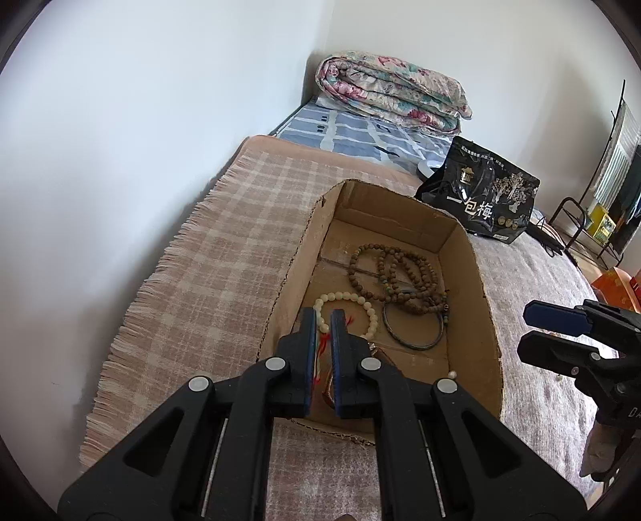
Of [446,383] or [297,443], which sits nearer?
[446,383]

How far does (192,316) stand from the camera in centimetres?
19.2

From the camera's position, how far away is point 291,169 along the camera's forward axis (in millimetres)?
418

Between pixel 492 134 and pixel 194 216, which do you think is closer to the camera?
pixel 194 216

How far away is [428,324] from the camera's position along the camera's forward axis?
232 mm

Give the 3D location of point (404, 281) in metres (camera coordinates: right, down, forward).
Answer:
(0.093, 0.033, 0.265)

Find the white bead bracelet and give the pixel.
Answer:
(353, 310)

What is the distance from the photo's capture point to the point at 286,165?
0.425m

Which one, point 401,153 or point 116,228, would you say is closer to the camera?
point 116,228

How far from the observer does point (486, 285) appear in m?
0.298

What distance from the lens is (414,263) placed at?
289mm

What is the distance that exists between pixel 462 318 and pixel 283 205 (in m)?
0.264

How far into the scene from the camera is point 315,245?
240mm

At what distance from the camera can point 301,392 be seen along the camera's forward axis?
0.069 metres

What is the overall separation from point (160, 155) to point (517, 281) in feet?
1.764

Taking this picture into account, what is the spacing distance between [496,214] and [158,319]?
51.5cm

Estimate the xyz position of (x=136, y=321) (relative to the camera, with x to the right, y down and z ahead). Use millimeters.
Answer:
(-165, 61, 168)

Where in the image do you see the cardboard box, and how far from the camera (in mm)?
[486, 320], 177 mm

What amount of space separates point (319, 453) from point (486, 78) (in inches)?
75.44
